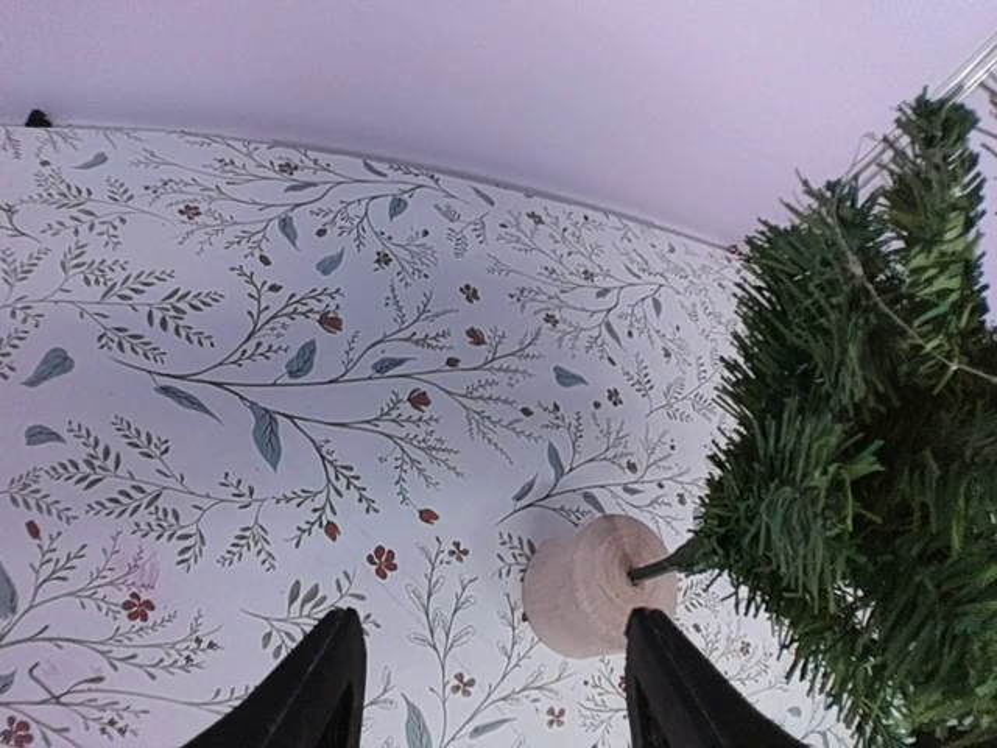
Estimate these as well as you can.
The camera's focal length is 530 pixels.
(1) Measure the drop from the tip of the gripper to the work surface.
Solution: About 17.5 centimeters
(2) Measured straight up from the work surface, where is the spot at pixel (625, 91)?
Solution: About 13.3 centimeters
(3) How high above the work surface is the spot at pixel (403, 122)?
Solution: About 2.8 centimeters
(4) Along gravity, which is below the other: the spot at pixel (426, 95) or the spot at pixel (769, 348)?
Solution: The spot at pixel (426, 95)
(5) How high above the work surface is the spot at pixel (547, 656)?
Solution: About 0.0 centimeters
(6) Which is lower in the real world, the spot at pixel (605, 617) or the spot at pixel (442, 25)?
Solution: The spot at pixel (605, 617)
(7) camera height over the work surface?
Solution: About 26.8 centimeters
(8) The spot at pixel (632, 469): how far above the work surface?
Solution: About 0.0 centimeters
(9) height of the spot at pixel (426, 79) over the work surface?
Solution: About 7.5 centimeters
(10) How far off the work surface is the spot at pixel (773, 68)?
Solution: About 24.6 centimeters
